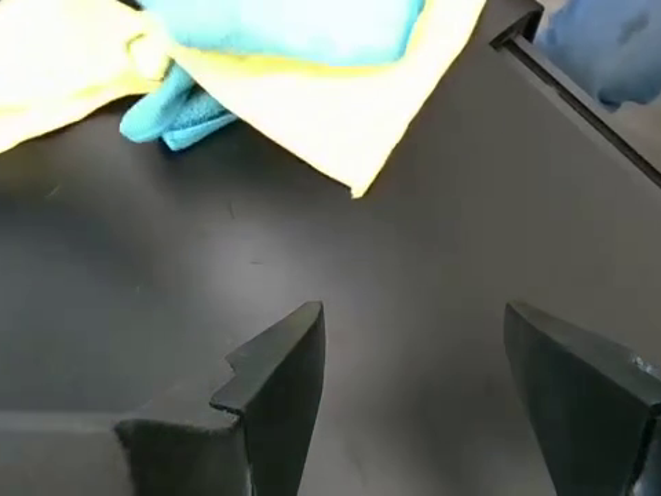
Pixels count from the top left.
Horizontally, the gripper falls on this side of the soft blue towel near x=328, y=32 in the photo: right
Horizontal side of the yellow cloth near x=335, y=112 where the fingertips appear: right
